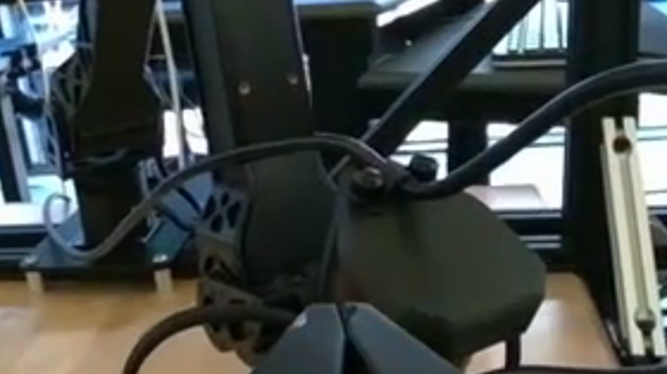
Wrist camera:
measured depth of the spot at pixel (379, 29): 0.945 meters
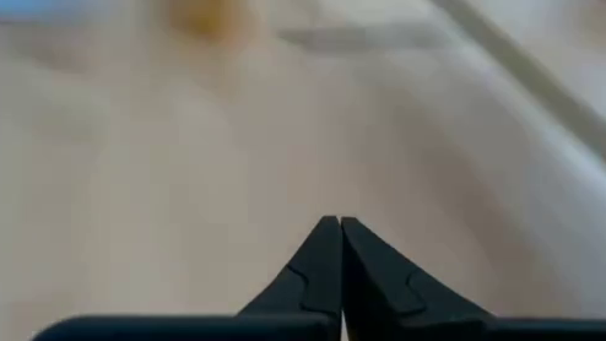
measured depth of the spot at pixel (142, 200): 0.252 meters
